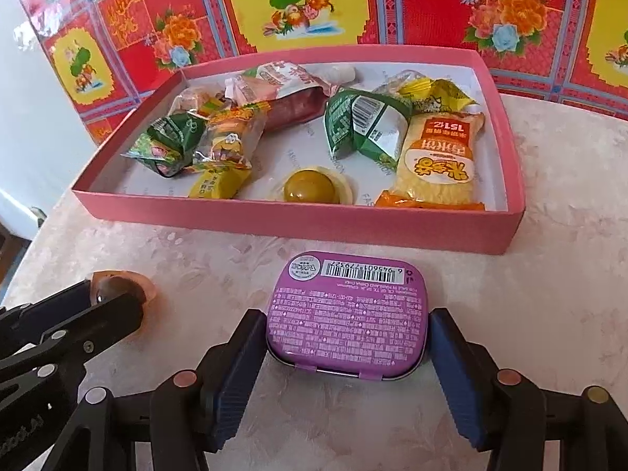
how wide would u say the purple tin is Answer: 5.6 centimetres
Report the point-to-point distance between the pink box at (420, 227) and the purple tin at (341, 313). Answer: 4.9 centimetres
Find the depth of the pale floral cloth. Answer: 11.6 centimetres
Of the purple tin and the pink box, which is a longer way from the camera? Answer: the pink box
